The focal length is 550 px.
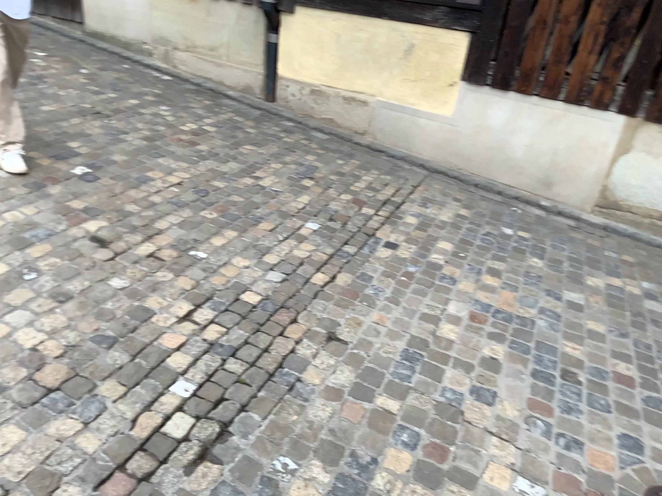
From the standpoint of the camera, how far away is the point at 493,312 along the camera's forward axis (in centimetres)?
262

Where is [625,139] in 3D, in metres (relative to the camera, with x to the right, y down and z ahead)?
(2.02, -0.73, 3.69)

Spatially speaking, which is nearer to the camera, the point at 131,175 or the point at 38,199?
the point at 38,199

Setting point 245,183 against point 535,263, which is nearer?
point 535,263

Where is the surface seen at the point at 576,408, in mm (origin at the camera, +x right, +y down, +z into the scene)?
(957, 610, 2092)

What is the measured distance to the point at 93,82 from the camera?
476 cm

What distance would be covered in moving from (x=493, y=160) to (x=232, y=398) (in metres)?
3.03

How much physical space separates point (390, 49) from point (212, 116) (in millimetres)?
1540

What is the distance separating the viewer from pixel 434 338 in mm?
2359

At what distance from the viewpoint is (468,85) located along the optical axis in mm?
4070

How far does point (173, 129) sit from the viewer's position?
4074mm

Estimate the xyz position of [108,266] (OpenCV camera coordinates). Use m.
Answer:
(-0.94, 0.08, 2.38)

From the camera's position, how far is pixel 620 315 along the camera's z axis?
277 centimetres

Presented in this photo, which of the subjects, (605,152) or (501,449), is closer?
(501,449)

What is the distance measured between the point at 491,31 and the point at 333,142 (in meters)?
1.44

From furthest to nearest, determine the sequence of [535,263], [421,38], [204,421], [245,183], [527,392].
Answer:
1. [421,38]
2. [245,183]
3. [535,263]
4. [527,392]
5. [204,421]

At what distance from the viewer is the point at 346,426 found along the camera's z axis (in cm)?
184

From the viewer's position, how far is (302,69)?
4.72m

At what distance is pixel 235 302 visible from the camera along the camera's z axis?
234 cm

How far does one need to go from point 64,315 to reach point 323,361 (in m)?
0.99

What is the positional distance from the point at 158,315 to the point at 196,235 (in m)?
0.70

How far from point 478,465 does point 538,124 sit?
2.87 metres

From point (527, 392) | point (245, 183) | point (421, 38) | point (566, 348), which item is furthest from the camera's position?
point (421, 38)
